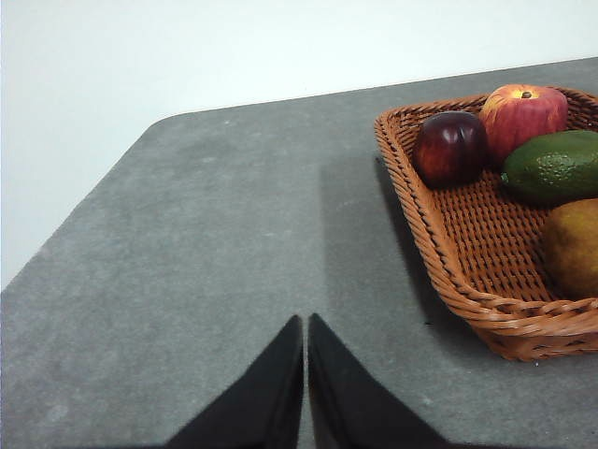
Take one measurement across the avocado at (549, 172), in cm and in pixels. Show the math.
Real size ~ 5.3 cm
Opposite edges: (549, 134), (549, 204)
Size in the image = 204 - 134 = 70 px
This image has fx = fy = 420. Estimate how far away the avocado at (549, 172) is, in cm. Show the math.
Depth = focal length * real size / size in the image = 420 * 5.3 / 70 = 31.8 cm
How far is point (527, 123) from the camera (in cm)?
34.4
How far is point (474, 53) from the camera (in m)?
0.681
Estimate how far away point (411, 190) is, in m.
0.292
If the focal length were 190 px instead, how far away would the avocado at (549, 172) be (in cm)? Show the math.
Depth = focal length * real size / size in the image = 190 * 5.3 / 70 = 14.4 cm
